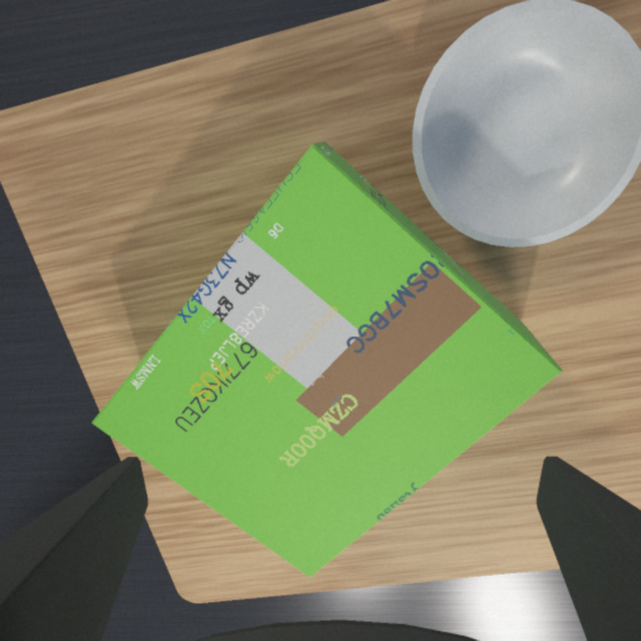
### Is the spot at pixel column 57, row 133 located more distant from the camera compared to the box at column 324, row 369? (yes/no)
Yes.

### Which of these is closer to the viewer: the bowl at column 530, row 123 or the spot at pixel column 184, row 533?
Looks like the bowl at column 530, row 123.

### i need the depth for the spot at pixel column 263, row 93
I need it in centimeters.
I'd estimate 18.4 cm.

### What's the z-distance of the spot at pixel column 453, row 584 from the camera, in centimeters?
Approximately 26.2 cm.

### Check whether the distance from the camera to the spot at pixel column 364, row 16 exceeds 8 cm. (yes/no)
Yes.

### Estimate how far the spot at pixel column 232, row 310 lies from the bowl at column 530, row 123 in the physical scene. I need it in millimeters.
Close to 125 mm.

